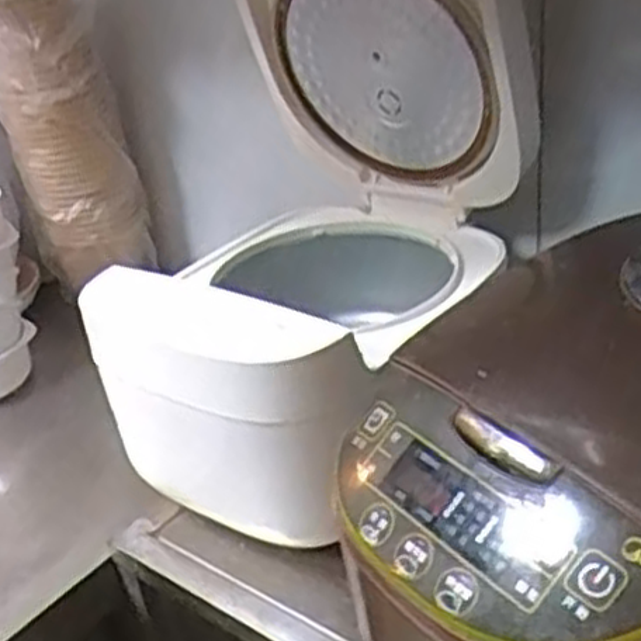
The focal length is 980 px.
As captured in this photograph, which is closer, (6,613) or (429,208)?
(6,613)

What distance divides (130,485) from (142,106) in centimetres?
44.2

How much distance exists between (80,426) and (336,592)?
1.670 ft

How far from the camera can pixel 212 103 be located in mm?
1099

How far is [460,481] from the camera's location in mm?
482

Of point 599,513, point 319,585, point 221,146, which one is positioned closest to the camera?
point 599,513

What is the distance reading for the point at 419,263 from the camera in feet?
2.899

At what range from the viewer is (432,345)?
2.337ft

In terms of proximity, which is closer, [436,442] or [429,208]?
[436,442]

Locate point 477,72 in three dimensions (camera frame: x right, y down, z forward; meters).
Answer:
(0.122, -0.193, 0.784)

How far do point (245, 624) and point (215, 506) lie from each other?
0.089 m

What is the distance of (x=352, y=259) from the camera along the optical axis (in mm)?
942

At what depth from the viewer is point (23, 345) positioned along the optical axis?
1046 millimetres

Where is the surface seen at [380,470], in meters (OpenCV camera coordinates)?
(0.032, 0.081, 0.529)

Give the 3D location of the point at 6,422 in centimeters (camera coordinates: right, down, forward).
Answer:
(-35.1, 11.4, 108.7)

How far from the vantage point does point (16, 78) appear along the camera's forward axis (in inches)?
40.56

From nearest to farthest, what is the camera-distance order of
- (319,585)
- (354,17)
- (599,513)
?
(599,513) → (319,585) → (354,17)

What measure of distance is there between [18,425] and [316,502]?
550 mm

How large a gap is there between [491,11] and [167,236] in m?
0.569

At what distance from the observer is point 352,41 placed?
0.834 meters

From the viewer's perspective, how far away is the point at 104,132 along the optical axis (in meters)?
1.139

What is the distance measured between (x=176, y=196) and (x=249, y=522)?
560 mm

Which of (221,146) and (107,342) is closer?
(107,342)
